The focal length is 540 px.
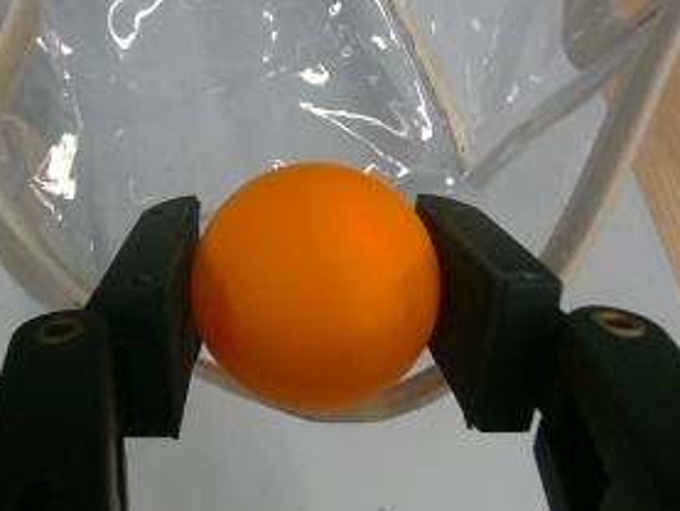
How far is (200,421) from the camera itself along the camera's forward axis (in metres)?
0.29

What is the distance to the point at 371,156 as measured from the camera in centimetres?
32.0

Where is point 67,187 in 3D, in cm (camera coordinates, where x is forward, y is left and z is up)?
(29.8, 16.2, 4.0)

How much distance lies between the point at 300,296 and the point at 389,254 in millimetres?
16

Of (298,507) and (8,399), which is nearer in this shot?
(8,399)

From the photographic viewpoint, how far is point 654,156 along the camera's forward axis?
358mm

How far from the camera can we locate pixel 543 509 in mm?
313

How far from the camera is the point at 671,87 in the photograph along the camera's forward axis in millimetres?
366

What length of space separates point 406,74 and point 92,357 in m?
0.30

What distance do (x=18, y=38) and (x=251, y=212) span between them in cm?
6.7

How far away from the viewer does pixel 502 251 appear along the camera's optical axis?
8.7 centimetres

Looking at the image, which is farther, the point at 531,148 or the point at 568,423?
the point at 531,148

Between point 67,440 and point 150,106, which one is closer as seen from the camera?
point 67,440

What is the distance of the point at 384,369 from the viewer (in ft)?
0.29

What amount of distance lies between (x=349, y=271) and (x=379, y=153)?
0.804 ft

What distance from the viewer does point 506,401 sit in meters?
0.09

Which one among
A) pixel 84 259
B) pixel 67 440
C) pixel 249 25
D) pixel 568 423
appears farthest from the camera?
pixel 249 25

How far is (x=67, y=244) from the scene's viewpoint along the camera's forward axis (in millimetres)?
291

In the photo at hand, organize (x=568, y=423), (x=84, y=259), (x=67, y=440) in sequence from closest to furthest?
(x=67, y=440)
(x=568, y=423)
(x=84, y=259)

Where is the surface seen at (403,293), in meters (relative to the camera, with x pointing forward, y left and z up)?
(0.088, -0.010, -0.006)

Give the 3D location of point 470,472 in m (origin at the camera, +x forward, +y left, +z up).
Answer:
(0.311, -0.071, -0.121)

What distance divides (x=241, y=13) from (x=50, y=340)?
0.982ft
